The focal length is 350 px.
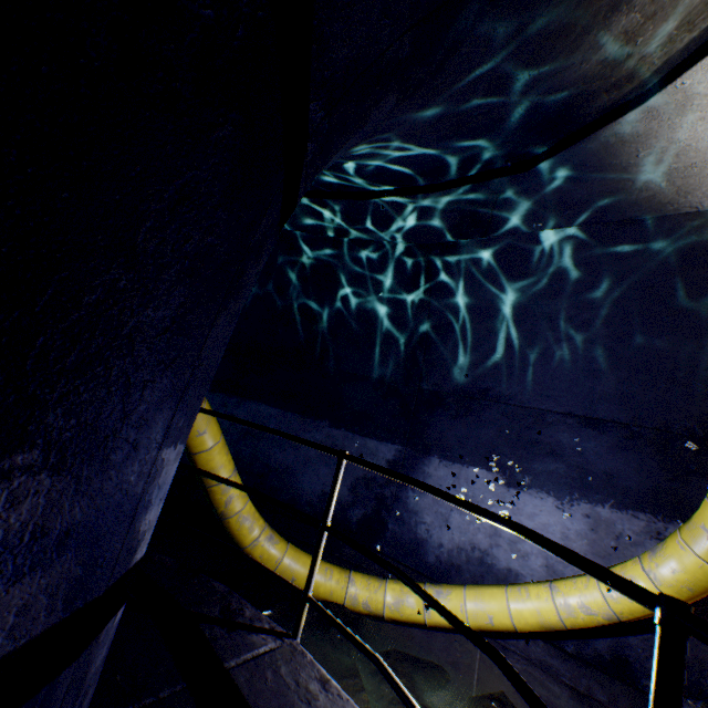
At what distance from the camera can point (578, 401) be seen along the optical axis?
168 inches

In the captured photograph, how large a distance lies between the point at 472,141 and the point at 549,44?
35.5 inches

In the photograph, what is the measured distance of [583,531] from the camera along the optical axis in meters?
3.99

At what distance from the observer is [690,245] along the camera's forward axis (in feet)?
10.3

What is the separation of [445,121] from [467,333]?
3170 mm

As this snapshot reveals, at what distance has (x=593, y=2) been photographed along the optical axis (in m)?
1.60

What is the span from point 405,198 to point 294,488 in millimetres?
4712

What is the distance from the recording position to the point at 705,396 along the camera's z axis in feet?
11.9

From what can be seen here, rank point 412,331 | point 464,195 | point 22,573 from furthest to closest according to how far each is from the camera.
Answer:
point 412,331, point 464,195, point 22,573

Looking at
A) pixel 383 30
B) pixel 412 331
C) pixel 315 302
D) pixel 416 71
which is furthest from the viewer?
pixel 315 302

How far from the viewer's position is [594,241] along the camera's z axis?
3.50 m

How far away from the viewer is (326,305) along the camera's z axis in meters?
5.86

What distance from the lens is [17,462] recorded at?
0.53m

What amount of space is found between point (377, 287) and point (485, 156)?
8.51ft

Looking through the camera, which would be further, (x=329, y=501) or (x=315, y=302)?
(x=315, y=302)

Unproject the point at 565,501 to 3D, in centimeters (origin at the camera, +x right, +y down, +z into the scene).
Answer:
(250, 174, 417)

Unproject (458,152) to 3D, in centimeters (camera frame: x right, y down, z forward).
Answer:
(84, -162, 283)

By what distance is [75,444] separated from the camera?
23.6 inches

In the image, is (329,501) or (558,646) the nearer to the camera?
(329,501)

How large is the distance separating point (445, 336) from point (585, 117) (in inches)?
123

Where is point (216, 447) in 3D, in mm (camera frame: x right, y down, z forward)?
(-1513, 1027, 3889)

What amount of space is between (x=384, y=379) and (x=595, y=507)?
10.3 feet

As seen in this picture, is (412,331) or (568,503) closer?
(568,503)
